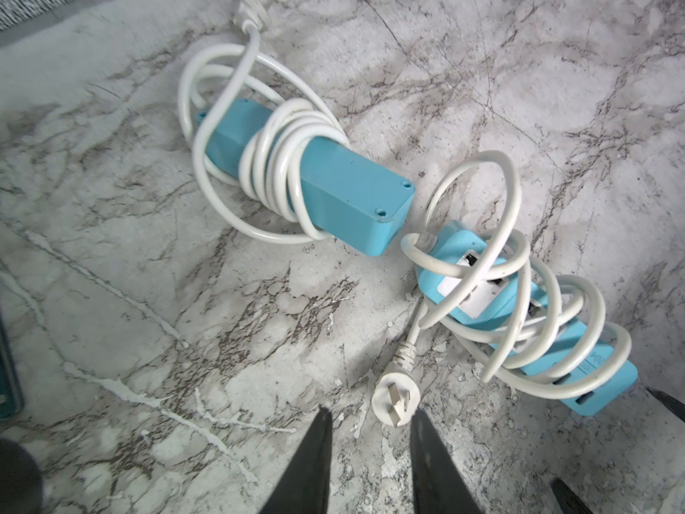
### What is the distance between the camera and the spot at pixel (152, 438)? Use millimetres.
Close to 206 millimetres.

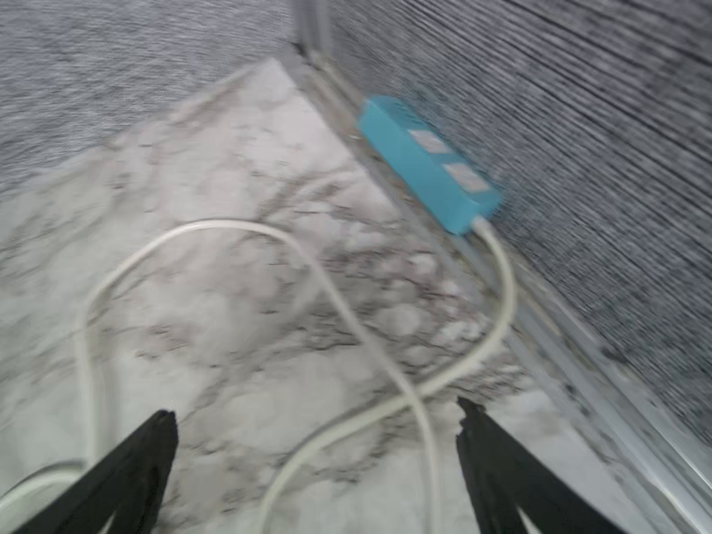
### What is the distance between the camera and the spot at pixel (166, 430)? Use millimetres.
Close to 82 millimetres.

